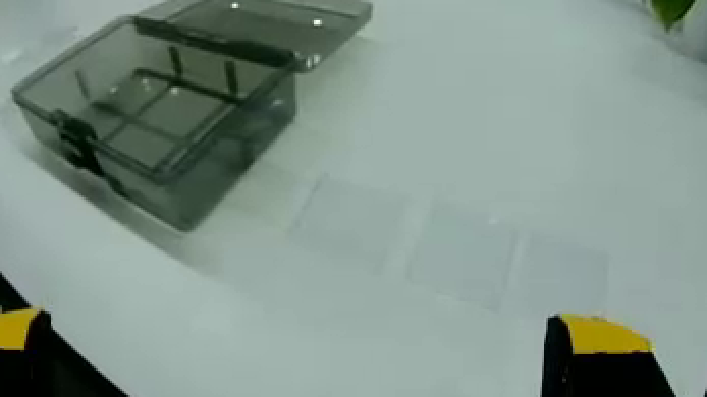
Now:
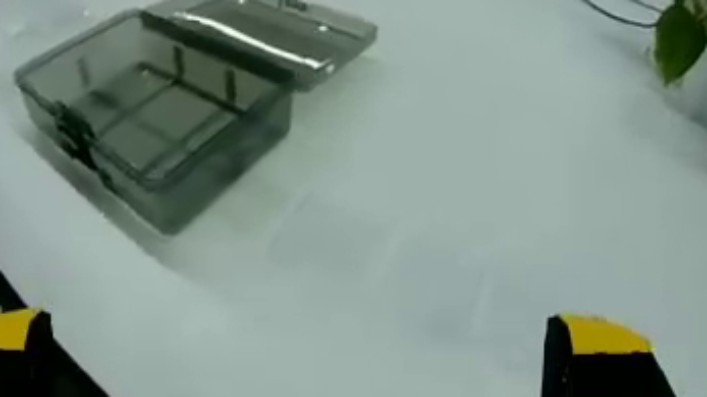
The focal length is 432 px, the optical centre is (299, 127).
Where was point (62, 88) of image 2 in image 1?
[61, 100]
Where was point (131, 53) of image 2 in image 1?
[128, 61]
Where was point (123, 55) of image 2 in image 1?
[120, 64]
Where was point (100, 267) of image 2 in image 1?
[116, 272]
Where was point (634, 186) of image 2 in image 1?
[649, 131]
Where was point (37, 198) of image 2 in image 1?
[46, 212]
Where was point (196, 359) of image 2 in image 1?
[224, 354]
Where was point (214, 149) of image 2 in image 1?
[220, 135]
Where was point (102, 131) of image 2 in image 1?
[107, 137]
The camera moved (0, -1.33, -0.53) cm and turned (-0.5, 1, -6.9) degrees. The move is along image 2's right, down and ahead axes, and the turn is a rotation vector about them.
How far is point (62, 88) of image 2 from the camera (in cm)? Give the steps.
In image 1: (61, 100)
Lens distortion: too large to triangulate
Estimated depth ~ 28.2 cm
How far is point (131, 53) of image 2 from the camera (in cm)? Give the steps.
In image 1: (128, 61)
Lens distortion: too large to triangulate
Estimated depth ~ 32.8 cm
